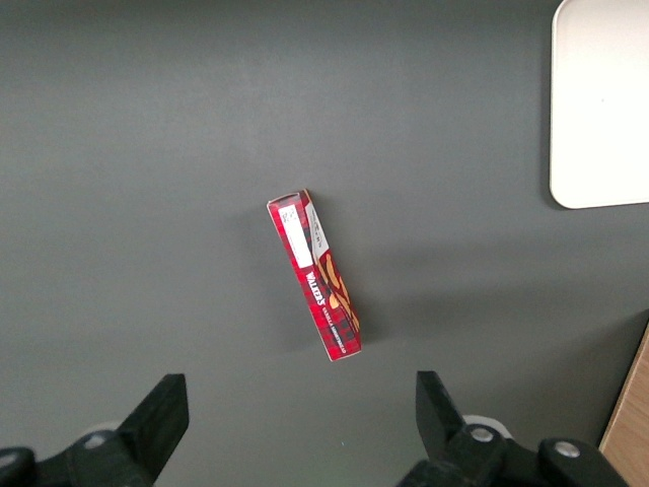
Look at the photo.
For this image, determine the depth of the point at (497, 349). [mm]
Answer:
About 584 mm.
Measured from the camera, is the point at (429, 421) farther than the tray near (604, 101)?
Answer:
no
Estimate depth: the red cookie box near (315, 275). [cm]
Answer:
Close to 47.1 cm.
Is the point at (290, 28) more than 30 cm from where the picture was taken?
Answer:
yes
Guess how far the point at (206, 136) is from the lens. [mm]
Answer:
The depth is 542 mm.
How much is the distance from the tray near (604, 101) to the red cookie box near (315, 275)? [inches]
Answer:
Close to 17.0 in.
